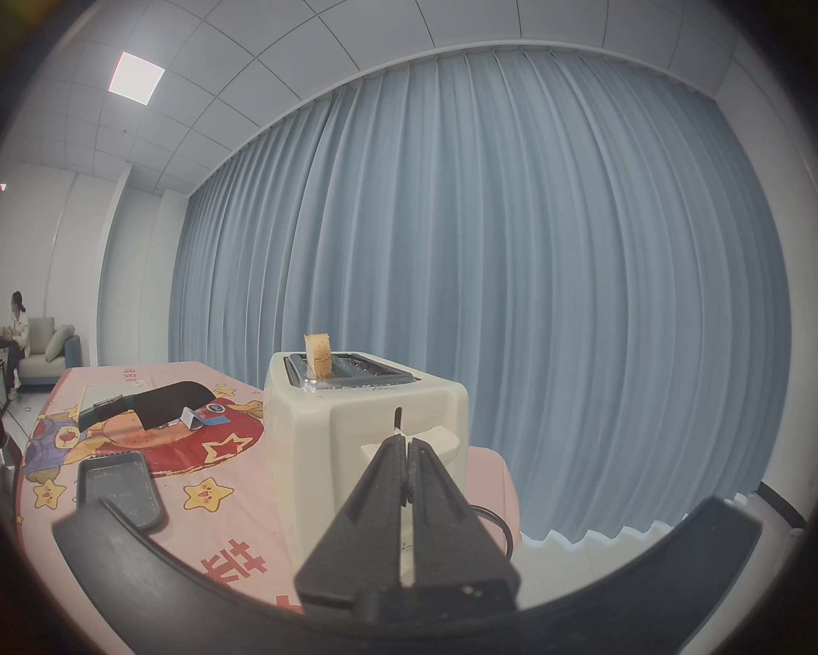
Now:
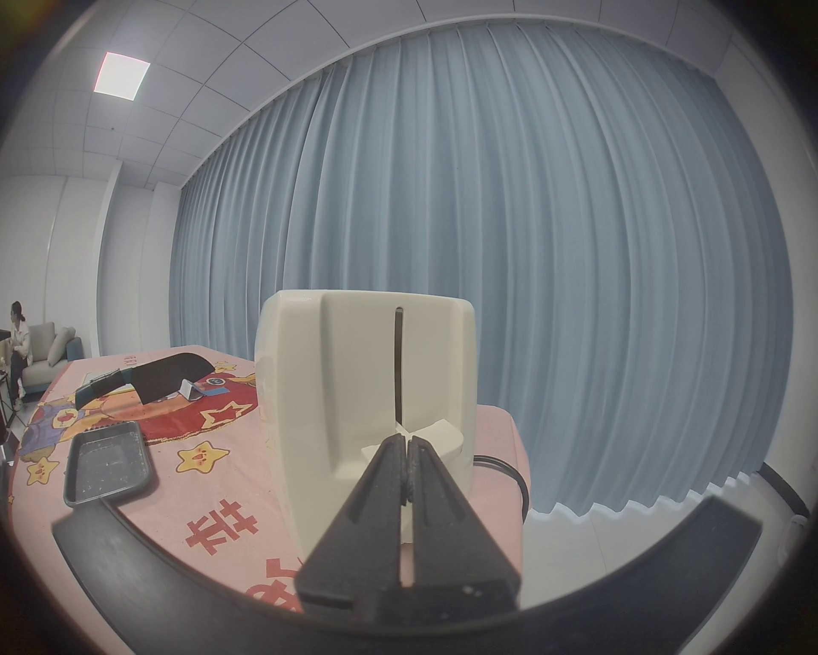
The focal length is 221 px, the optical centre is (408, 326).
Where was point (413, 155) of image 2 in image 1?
[418, 184]
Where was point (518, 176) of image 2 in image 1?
[520, 209]
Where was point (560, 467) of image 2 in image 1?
[554, 496]
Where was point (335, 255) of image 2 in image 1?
[337, 279]
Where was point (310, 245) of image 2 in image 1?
[313, 267]
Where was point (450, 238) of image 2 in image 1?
[451, 269]
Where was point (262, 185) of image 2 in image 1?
[268, 203]
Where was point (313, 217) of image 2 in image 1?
[317, 239]
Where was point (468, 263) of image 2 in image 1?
[468, 294]
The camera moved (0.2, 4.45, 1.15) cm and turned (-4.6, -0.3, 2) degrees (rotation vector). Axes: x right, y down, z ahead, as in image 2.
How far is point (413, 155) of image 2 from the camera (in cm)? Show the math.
Same point in image 1: (418, 184)
Lens distortion: too large to triangulate
Depth by eye ≈ 88.7 cm
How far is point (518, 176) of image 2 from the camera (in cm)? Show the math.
Same point in image 1: (520, 209)
Lens distortion: too large to triangulate
Depth by eye ≈ 73.2 cm
